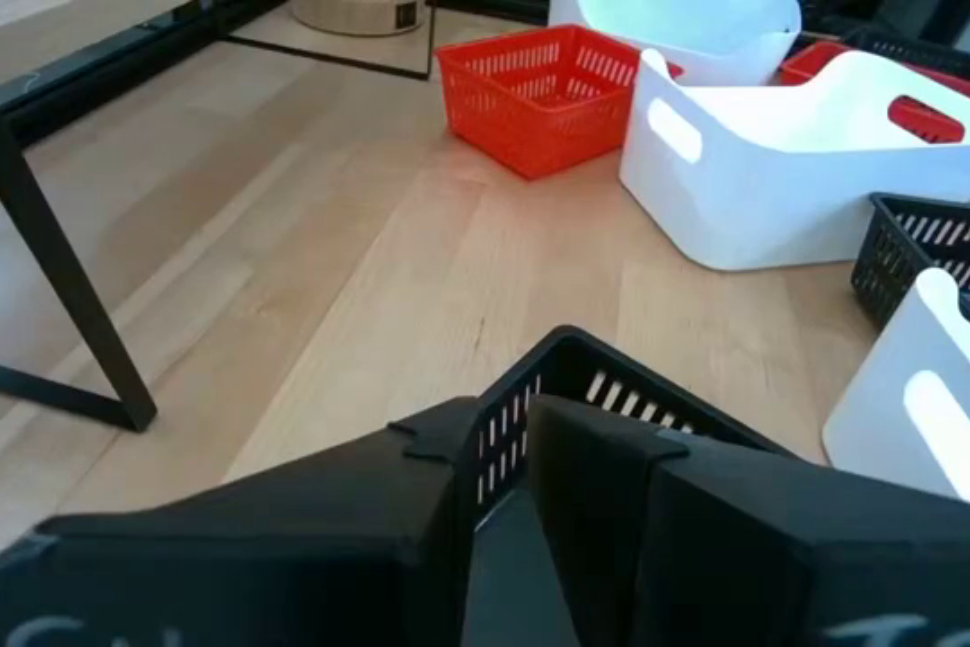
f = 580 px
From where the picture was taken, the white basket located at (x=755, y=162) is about 31.6 centimeters away.
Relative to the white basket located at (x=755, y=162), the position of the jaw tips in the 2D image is lower.
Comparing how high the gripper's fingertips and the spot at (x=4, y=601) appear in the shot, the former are higher.
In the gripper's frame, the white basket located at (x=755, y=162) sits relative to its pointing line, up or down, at 3.4 centimeters up.
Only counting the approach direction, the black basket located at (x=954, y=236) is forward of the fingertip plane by 24.4 centimeters.
